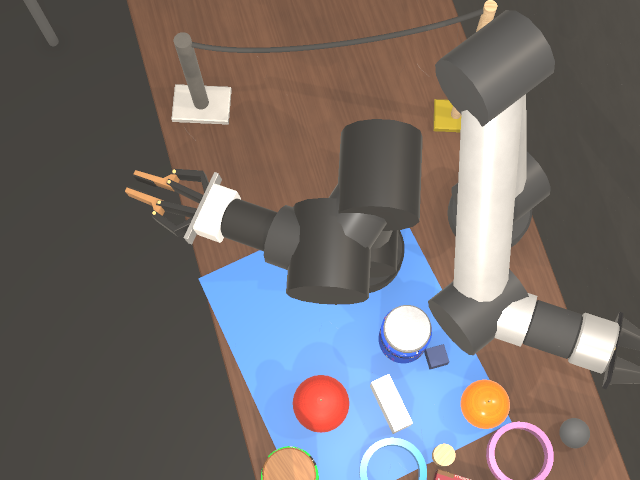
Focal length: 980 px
I'd like the distance from the camera to the spot at pixel x=488, y=37. Use feet. Use a full sentence. -> The spot at pixel x=488, y=37 has a depth from the camera of 3.7 feet.
Which is farther out, the jar at x=405, y=334 or the spot at pixel x=456, y=53? Use a full sentence. -> From the camera's viewpoint, the farther of the jar at x=405, y=334 and the spot at pixel x=456, y=53 is the jar at x=405, y=334.
What is the true 3D distance from the ball at x=574, y=433 to the spot at pixel x=9, y=133 in feet? Use a full sentence. -> A string stretched from the ball at x=574, y=433 to the spot at pixel x=9, y=133 would measure 5.8 feet.
What's the distance from my viewpoint to the cylinder at x=443, y=455 in feet? Use a full sentence. -> The cylinder at x=443, y=455 has a depth from the camera of 4.6 feet.
Which of the spot at pixel x=9, y=133 and the ball at x=574, y=433 is at the greater distance from the camera? Use a full sentence. -> Depth comparison of the spot at pixel x=9, y=133 and the ball at x=574, y=433: the farther is the spot at pixel x=9, y=133.
How far back from the lens is the spot at pixel x=385, y=291 in feet? Use a full sentence. -> The distance from the camera to the spot at pixel x=385, y=291 is 4.9 feet.
